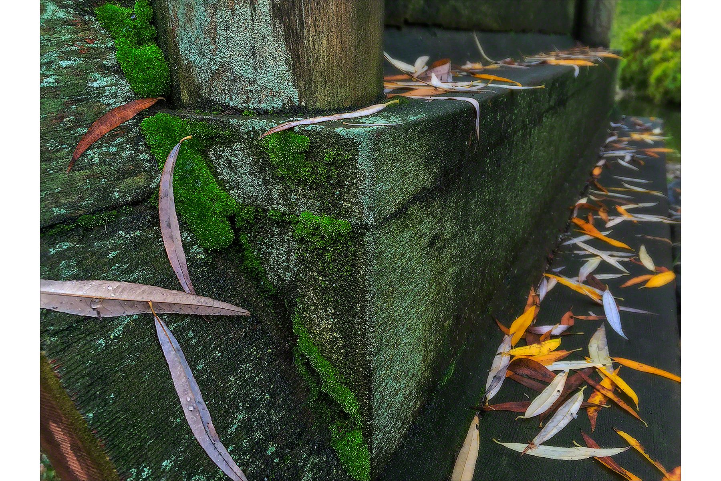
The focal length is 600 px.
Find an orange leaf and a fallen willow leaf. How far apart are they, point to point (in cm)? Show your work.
Orange leaf: pixel (110, 124), depth ≈ 32.6 cm
Fallen willow leaf: pixel (125, 299), depth ≈ 30.4 cm
Difference in the image plane ≈ 9.5 cm
Depth difference = 32.6 - 30.4 = 2.2 cm
Distance = √(difference in the image plane² + depth difference²) = √(9.5² + 2.2²) = 9.8 cm
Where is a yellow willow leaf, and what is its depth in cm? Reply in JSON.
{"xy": [646, 368], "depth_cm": 49.6}
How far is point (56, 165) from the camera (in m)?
0.302
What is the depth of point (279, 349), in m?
0.355
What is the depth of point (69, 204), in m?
0.303
